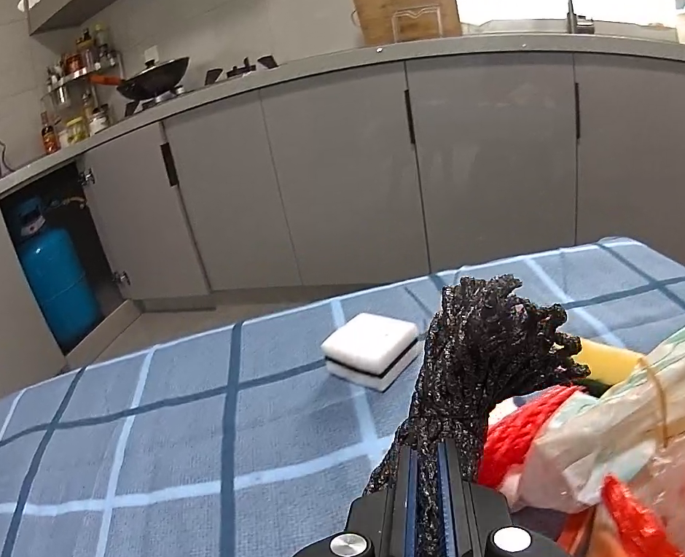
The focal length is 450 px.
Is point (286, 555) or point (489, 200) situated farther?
point (489, 200)

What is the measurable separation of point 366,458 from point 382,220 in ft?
3.52

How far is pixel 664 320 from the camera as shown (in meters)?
0.32

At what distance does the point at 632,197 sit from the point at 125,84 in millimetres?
1769

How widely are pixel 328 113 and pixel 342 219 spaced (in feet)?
1.04

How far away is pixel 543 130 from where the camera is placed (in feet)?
3.36

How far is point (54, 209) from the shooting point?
156.3 centimetres

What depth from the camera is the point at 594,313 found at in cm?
35.5

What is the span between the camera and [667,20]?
3.724 feet

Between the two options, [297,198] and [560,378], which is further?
[297,198]

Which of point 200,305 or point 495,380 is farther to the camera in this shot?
point 200,305

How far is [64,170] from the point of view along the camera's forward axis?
1.55m

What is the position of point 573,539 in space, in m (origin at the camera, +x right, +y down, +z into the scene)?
(0.103, 0.118, 0.160)

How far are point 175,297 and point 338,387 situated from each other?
59.94 inches

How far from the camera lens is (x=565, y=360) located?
0.423ft

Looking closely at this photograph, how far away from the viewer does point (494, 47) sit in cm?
96.5

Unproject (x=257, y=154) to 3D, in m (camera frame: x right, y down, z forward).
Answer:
(-0.264, -0.378, 1.319)

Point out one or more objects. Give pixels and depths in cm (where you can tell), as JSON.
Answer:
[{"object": "white sponge block", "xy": [372, 351], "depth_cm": 32.1}, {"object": "blue checked tablecloth", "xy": [135, 449], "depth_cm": 32.6}, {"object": "black mesh net", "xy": [484, 361]}]
